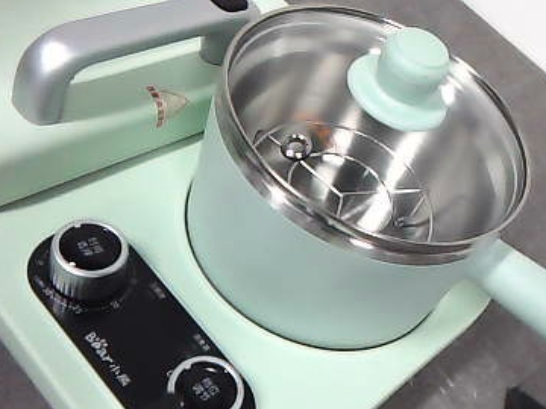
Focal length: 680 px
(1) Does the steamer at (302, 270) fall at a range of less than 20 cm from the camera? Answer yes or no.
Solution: No.
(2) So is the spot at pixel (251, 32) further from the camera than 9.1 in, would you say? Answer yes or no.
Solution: Yes.
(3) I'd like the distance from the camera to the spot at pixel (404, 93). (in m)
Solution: 0.301 m.
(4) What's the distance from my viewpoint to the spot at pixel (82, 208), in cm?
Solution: 35.7 cm.
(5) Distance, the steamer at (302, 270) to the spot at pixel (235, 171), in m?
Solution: 0.052 m.
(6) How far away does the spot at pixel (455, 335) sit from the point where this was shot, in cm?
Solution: 37.3 cm.
